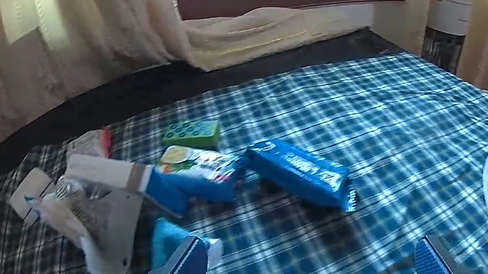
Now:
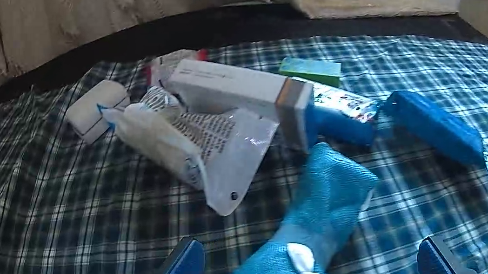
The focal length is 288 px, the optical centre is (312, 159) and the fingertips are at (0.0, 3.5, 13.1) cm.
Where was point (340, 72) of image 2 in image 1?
[220, 129]
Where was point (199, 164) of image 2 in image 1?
[84, 245]
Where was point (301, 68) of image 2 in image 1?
[183, 133]
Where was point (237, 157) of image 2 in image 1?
[117, 232]
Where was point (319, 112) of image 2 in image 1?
[185, 179]
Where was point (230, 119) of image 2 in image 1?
[106, 202]
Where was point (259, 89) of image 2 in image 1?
[117, 177]
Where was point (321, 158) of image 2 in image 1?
[158, 232]
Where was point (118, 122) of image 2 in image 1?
[41, 210]
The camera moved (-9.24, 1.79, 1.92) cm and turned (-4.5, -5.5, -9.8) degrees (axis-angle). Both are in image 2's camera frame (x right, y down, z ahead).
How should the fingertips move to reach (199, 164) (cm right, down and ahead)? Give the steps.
Same point in image 1: (84, 245)
Lens distortion: too large to triangulate
Estimated depth ≈ 14.8 cm
Right of the camera ≈ -6.1 cm
Down from the camera ≈ 0.2 cm
From the fingertips = (right, down, depth) − fingertips = (-6.1, 0.2, 14.8) − (0.0, 3.5, 13.1) = (-6.1, -3.3, 1.7) cm
Would the fingertips close on that exact spot? no
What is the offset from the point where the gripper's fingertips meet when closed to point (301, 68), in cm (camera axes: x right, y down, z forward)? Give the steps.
Same point in image 1: (183, 133)
Lens distortion: too large to triangulate
Estimated depth ≈ 27.2 cm
Right of the camera ≈ -1.1 cm
Down from the camera ≈ -9.0 cm
From the fingertips = (right, down, depth) − fingertips = (-1.1, -9.0, 27.2) − (0.0, 3.5, 13.1) = (-1.1, -12.5, 14.1) cm
Would the fingertips close on that exact spot? no
